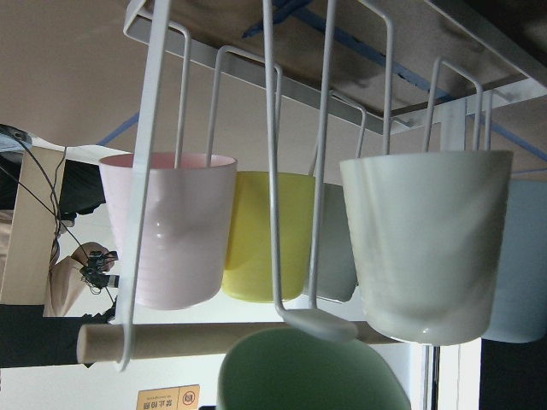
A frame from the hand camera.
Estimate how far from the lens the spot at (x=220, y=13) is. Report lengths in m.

Roughly 0.220 metres from the viewpoint.

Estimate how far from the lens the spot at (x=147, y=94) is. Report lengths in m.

Roughly 0.166 metres from the viewpoint.

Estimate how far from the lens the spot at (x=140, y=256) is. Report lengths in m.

Roughly 0.208 metres from the viewpoint.

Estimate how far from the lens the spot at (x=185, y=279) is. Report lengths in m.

Roughly 0.216 metres from the viewpoint.

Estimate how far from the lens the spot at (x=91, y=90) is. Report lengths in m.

Roughly 0.344 metres from the viewpoint.

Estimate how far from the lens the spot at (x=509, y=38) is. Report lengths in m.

Roughly 0.218 metres from the viewpoint.

